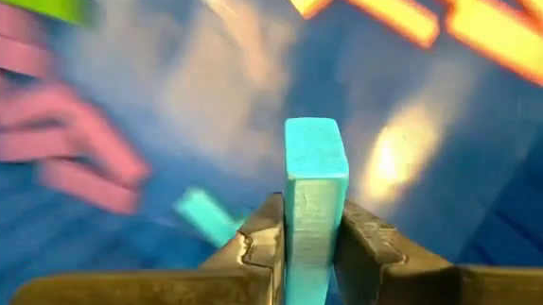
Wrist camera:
**Question:** How far from the camera would you say the spot at column 229, row 165 is? (Unit: cm)
**Answer:** ~25.8 cm

**Question:** The light-blue block @ column 313, row 199 or the spot at column 106, row 15: which one is farther away from the camera?
**Answer:** the spot at column 106, row 15

**Question:** depth from camera for the spot at column 446, row 62
(Unit: cm)
**Answer:** ~21.8 cm

